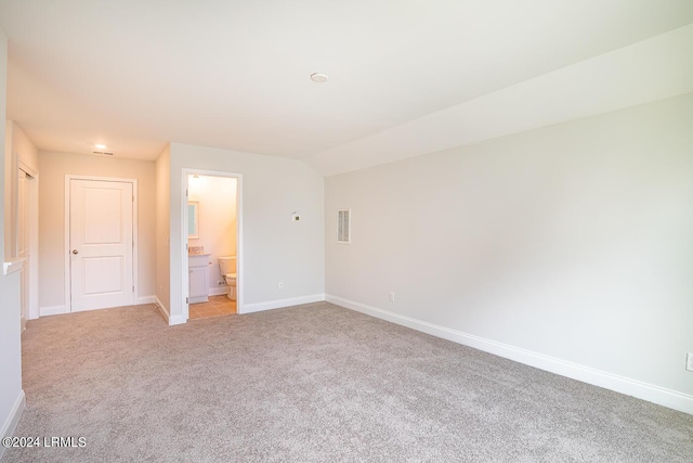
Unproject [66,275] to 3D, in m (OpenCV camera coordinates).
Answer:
(-4.30, 0.68, 4.99)

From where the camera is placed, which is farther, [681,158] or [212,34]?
[681,158]

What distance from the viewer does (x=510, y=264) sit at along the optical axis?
3.25m

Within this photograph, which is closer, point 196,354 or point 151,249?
point 196,354

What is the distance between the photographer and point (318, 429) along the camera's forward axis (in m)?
2.11

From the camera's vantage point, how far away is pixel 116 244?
5375mm

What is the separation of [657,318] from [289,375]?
2.95 meters

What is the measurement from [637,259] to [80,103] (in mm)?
4957

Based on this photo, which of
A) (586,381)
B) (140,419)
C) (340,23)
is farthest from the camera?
(586,381)

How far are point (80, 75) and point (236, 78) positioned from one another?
3.82 feet

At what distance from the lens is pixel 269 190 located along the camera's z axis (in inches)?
207

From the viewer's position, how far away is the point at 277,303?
210 inches

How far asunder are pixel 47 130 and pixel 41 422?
3.34 metres

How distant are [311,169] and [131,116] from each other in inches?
113

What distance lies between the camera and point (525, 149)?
3145 mm

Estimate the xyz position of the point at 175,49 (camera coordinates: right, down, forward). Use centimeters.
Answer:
(-111, -118, 211)

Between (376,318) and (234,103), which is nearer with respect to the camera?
(234,103)

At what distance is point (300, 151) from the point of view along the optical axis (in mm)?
4941

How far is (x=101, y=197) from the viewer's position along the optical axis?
5.27 m

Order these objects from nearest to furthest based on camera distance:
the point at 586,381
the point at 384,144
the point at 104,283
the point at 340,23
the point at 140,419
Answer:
1. the point at 340,23
2. the point at 140,419
3. the point at 586,381
4. the point at 384,144
5. the point at 104,283

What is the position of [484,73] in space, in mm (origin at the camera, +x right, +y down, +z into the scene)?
(1033, -1183, 2430)

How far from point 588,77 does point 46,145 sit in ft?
21.0

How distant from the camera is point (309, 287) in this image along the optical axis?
5.71m
